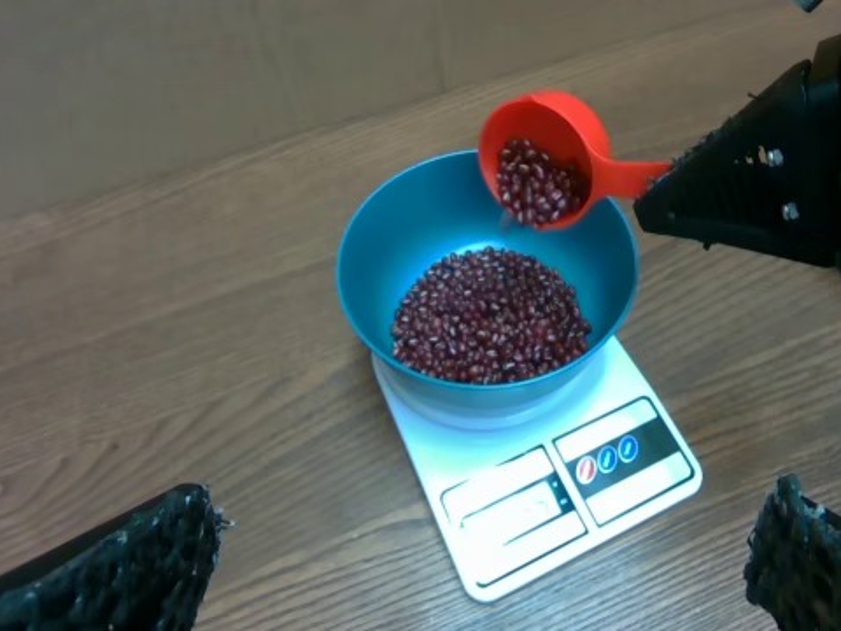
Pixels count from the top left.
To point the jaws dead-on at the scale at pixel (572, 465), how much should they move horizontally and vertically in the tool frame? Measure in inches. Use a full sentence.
The alignment correction needed for the scale at pixel (572, 465) in the gripper frame is 1.8 in right and 6.0 in down.

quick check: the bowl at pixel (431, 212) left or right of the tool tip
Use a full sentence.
Relative to the end effector, the bowl at pixel (431, 212) falls on the left.

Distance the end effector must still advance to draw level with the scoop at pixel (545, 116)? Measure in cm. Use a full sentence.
The gripper's remaining advance to be level with the scoop at pixel (545, 116) is 19.9 cm.

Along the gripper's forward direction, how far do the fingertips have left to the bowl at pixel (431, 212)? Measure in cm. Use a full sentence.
The approach depth from the fingertips to the bowl at pixel (431, 212) is about 29.6 cm.

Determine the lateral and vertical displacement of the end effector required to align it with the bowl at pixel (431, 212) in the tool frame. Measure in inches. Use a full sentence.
The sideways and vertical offset from the gripper's axis to the bowl at pixel (431, 212) is 1.6 in left and 1.2 in down.

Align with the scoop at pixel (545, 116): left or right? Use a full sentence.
To reach the scoop at pixel (545, 116), the hand has to go right.

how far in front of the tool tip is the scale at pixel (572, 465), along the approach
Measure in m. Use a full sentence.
For the fingertips to be even with the scale at pixel (572, 465), the arm must advance 0.191 m.

